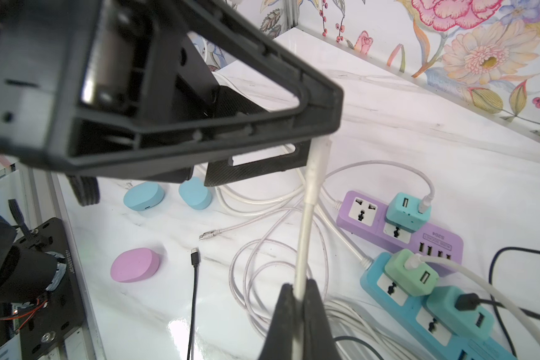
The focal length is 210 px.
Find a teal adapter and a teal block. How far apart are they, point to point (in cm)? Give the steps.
Teal adapter: at (404, 215), depth ≈ 25.8 cm
Teal block: at (416, 281), depth ≈ 21.6 cm
Gap in the image plane ≈ 5.7 cm
Depth gap = 25.8 - 21.6 = 4.2 cm
Straight-line distance = √(gap in the image plane² + depth gap²) = √(5.7² + 4.2²) = 7.1 cm
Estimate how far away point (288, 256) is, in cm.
30.7
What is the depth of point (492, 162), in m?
0.362
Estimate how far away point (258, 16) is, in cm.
62.9
